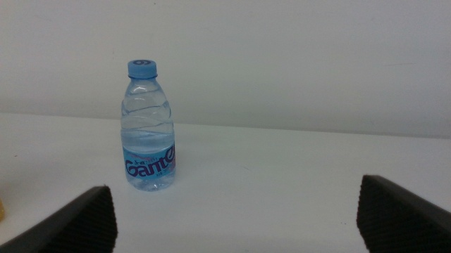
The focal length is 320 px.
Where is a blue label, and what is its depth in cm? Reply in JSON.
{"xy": [148, 166], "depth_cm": 40.7}
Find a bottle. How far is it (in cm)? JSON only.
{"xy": [146, 120], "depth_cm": 38.8}
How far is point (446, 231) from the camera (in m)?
0.081
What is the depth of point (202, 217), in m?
0.386
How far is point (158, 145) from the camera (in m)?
0.404
